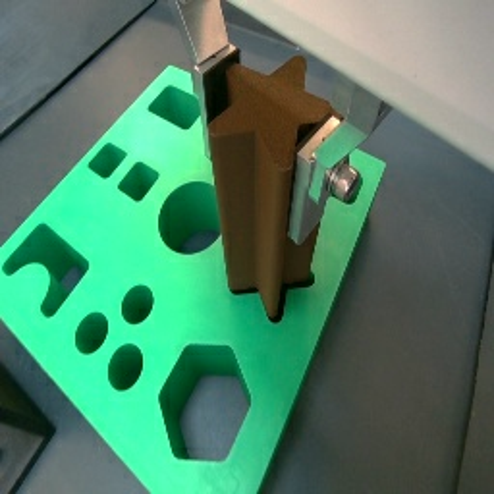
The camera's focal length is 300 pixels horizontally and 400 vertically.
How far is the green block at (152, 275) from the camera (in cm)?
21.9
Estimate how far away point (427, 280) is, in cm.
24.5
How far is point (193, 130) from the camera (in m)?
0.270
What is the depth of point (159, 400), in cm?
17.3
